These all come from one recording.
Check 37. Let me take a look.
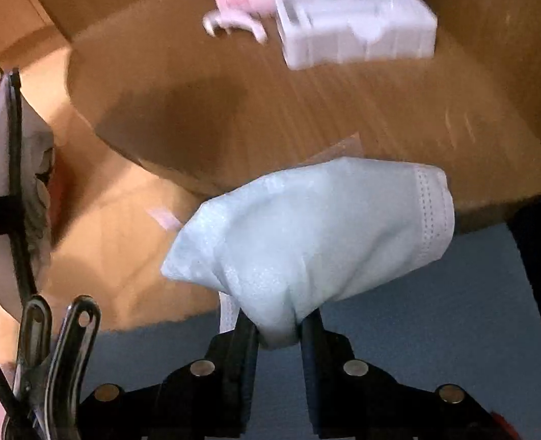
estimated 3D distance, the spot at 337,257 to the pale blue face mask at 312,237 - 10 mm
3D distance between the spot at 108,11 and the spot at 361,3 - 315 mm
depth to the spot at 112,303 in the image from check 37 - 280 mm
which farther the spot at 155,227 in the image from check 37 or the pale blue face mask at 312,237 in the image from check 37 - The spot at 155,227 in the image from check 37
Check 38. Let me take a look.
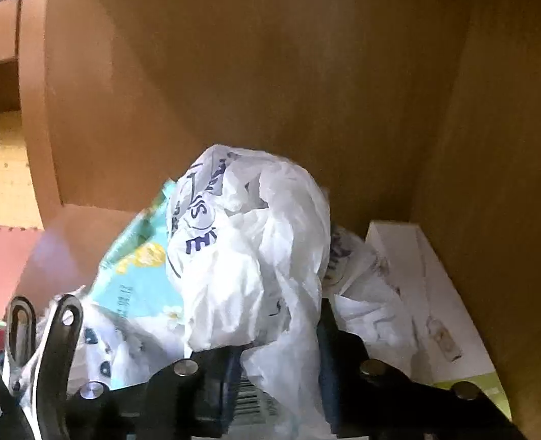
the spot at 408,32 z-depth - 219 mm
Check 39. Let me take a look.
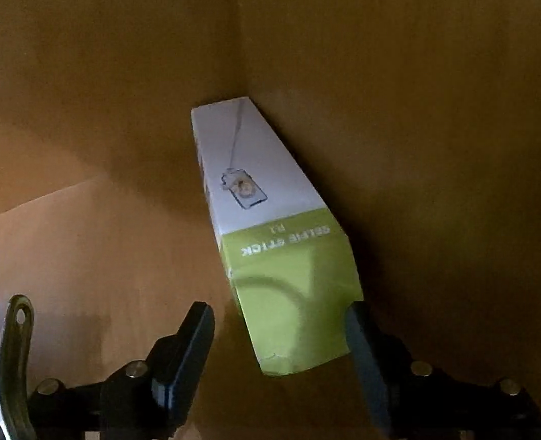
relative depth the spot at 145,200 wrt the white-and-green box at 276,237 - 94 mm
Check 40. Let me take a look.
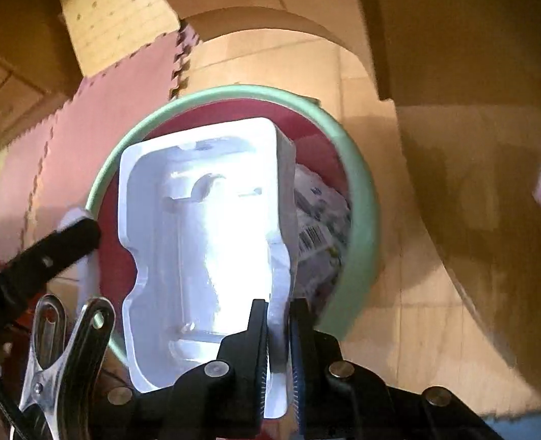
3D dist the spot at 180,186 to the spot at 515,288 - 289 mm
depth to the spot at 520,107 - 253 mm
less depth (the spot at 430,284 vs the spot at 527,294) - The spot at 527,294
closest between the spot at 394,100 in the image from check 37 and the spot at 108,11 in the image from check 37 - The spot at 394,100 in the image from check 37
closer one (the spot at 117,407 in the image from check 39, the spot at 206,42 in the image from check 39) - The spot at 117,407 in the image from check 39
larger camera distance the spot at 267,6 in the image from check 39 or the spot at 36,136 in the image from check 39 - The spot at 36,136 in the image from check 39
